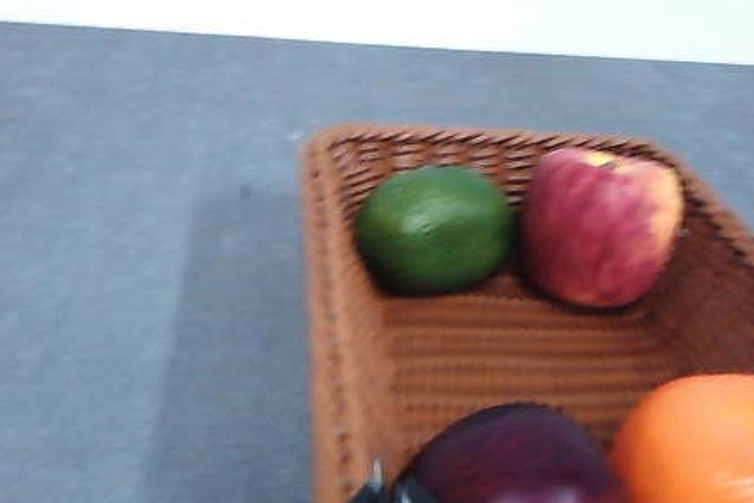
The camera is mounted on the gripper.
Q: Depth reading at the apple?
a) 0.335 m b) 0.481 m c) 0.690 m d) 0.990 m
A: a)
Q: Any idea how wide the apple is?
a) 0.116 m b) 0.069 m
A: b)
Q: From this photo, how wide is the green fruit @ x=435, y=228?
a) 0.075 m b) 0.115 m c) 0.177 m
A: a)
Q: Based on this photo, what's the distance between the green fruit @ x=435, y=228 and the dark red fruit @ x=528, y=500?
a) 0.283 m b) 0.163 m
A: b)
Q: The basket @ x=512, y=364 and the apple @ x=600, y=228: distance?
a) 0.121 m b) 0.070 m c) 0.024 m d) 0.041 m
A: b)
